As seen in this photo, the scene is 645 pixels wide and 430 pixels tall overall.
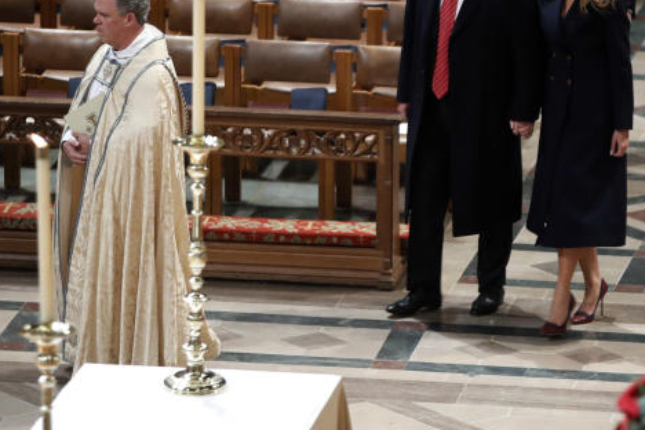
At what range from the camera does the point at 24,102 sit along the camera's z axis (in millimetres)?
15900

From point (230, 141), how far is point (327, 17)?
178 centimetres

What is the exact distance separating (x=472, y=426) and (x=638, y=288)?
266 cm

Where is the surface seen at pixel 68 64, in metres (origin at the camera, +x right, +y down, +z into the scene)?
(-1.13, -0.67, 16.88)

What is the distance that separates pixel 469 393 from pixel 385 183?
2.10 m

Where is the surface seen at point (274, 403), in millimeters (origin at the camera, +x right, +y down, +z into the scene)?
(-111, 439, 8870)

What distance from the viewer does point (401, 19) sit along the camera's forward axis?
17.3 m

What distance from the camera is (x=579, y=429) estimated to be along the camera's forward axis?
12806 millimetres

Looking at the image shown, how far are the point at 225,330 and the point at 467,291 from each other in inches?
49.7

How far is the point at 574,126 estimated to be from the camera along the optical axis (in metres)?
14.1

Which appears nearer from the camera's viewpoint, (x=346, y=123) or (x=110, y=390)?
(x=110, y=390)

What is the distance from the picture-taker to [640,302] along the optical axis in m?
15.1

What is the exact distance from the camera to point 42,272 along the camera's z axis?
21.3 ft

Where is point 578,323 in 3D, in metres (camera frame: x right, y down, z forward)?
(0.98, 0.42, 14.64)

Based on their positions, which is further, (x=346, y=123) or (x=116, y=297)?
(x=346, y=123)

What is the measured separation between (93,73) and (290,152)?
11.2ft

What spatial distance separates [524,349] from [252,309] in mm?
1350

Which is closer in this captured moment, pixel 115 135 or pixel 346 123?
pixel 115 135

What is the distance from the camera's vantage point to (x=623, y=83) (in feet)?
45.6

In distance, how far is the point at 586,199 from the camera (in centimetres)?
1412

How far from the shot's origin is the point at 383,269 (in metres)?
15.5

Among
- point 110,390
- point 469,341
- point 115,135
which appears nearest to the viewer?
point 110,390

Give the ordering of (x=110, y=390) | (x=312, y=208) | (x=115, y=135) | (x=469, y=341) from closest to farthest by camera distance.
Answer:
(x=110, y=390)
(x=115, y=135)
(x=469, y=341)
(x=312, y=208)
